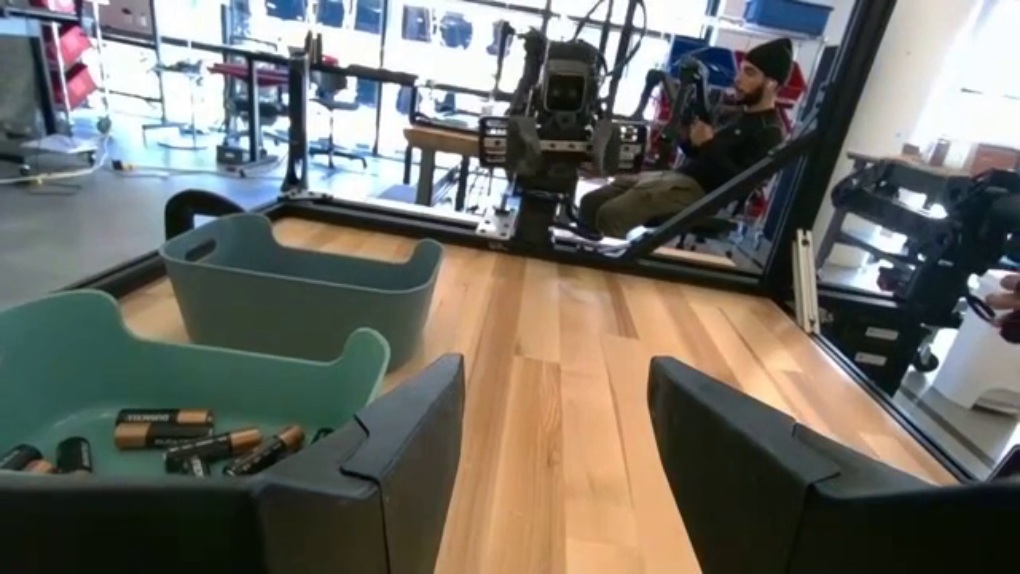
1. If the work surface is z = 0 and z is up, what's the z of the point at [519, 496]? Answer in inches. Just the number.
0.0
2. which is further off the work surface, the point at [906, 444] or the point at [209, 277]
point at [209, 277]
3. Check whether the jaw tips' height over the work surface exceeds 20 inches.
no
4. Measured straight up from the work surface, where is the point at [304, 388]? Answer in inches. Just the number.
1.4
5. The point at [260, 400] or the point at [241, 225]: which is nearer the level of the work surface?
point at [260, 400]
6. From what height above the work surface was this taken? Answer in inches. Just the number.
9.3
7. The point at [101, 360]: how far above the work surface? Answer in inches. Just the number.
1.5
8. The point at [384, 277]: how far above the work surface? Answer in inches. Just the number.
1.4
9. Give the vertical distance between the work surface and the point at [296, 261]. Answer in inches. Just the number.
1.5
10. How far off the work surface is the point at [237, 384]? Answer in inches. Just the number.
1.2
